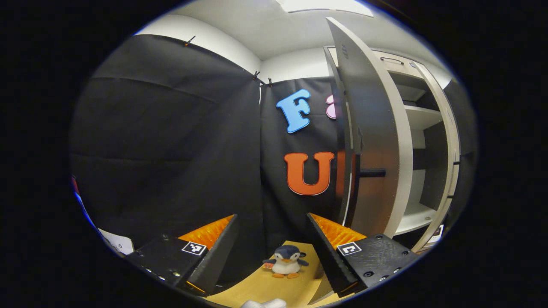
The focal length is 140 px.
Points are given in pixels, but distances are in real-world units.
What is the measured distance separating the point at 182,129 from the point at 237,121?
0.358 m

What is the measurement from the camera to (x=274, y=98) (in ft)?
3.396

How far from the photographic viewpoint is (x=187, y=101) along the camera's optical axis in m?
0.523

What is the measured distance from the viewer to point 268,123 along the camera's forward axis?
99.9 cm

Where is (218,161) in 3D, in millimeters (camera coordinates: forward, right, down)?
(685, -292, 29)

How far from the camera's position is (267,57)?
1671mm

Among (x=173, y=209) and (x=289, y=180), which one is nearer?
(x=173, y=209)

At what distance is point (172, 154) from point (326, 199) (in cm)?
93.4

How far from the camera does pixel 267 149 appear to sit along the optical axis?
98.2cm

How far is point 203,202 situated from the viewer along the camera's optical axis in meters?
0.591

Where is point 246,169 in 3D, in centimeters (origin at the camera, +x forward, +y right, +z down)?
(85.3, -17.0, 10.3)

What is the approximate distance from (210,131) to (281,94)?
677 millimetres

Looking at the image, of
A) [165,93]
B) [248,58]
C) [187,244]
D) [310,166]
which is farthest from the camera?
[248,58]

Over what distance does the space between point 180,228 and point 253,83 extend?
117.6cm

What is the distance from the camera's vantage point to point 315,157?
0.867 metres

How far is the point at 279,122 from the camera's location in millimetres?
999

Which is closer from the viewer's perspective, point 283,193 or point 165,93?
point 165,93
